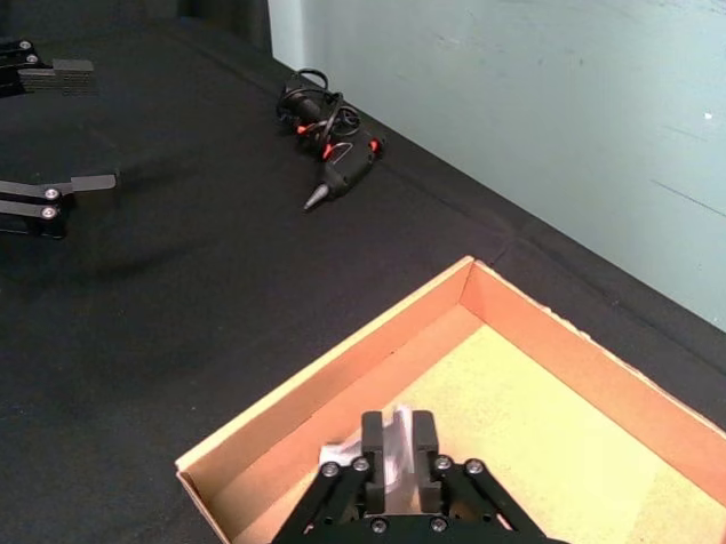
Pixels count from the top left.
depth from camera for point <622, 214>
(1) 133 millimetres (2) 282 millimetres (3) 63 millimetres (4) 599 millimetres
4
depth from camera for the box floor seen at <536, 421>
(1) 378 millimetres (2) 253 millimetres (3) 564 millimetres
2
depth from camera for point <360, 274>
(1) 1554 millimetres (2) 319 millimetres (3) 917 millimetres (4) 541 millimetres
2
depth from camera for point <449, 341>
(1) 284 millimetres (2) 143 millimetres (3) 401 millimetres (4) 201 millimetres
1
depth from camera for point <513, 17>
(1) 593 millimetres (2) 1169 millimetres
1
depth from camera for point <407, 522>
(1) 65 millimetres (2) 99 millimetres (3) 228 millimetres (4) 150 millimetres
2
